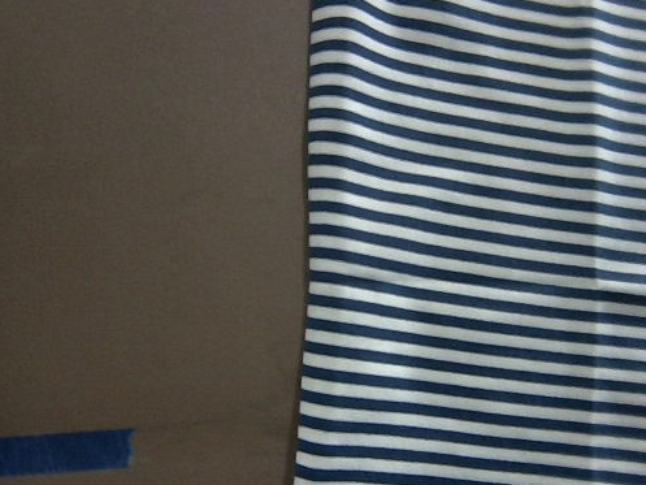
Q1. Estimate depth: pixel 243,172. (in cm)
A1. Roughly 17 cm from the viewpoint.

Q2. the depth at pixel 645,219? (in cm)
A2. The camera is 18 cm from pixel 645,219.

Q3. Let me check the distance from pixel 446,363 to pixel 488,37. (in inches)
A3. Around 4 in, point to point.

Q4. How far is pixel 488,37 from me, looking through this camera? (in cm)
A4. Around 18 cm.

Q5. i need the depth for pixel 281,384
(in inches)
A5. About 6 in.

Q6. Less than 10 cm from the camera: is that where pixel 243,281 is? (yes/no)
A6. no

